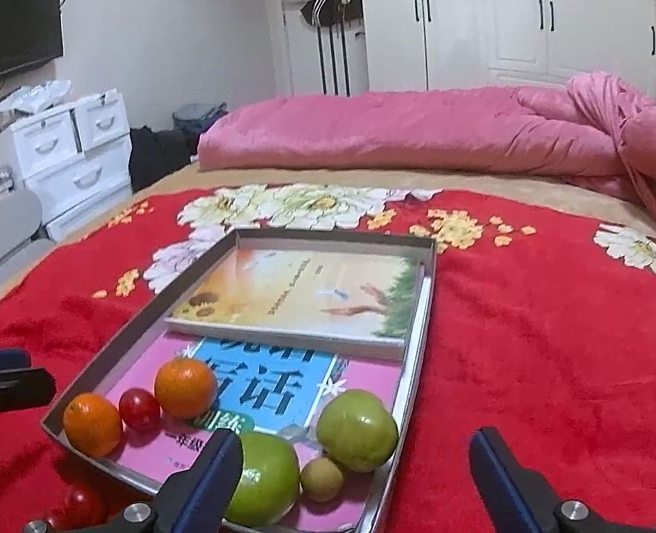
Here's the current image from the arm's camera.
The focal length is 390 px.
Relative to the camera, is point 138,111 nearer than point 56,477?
No.

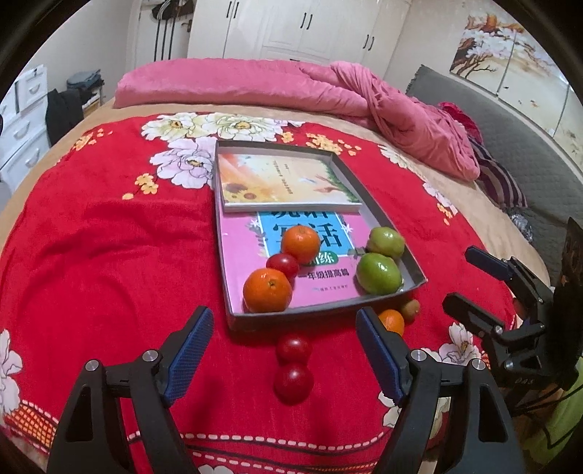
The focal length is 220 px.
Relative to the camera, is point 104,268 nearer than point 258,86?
Yes.

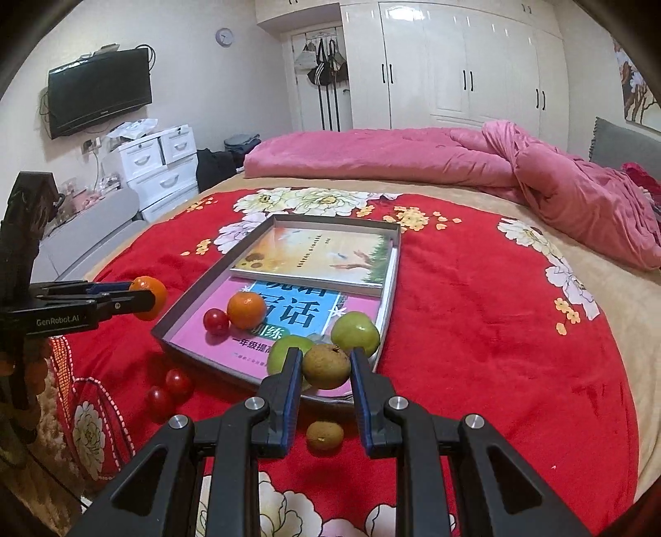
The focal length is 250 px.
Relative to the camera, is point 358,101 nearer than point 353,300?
No.

